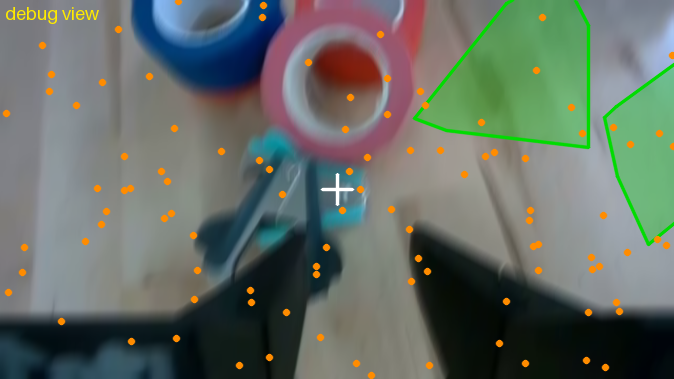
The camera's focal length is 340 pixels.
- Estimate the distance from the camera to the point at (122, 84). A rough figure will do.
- around 192 millimeters
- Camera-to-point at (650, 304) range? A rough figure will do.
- around 136 millimeters
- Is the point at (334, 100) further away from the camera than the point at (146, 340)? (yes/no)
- yes
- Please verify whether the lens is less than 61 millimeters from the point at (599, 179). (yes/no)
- no
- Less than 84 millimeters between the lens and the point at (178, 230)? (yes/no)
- no
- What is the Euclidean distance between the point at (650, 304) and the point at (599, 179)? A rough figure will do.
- around 53 millimeters
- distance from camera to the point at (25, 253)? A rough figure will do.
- around 168 millimeters
